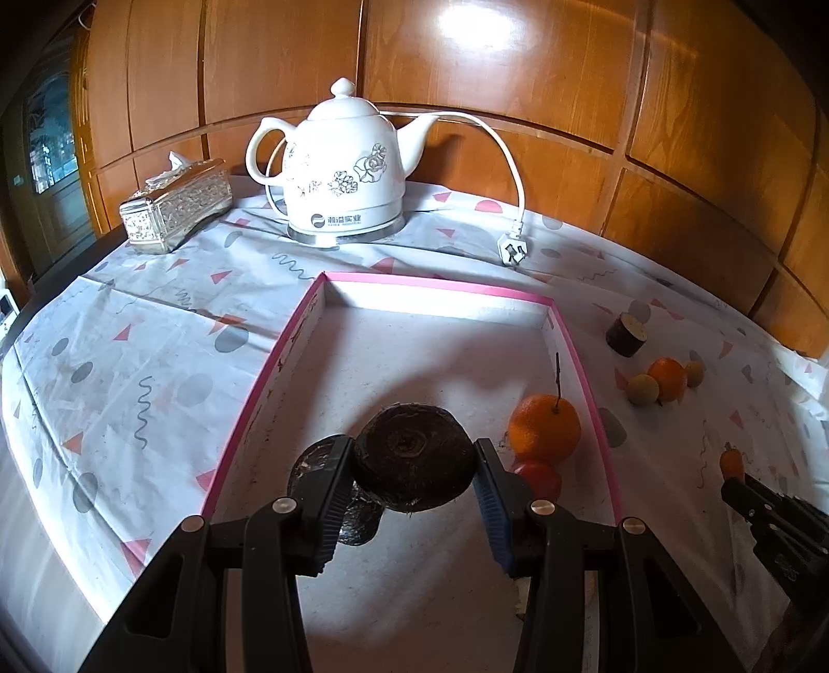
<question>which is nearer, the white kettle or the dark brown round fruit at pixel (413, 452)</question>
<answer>The dark brown round fruit.</answer>
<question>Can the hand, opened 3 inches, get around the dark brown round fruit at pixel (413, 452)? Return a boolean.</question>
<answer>True</answer>
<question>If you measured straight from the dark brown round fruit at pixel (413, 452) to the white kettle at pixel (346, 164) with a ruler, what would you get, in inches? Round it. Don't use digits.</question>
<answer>Twelve inches.</answer>
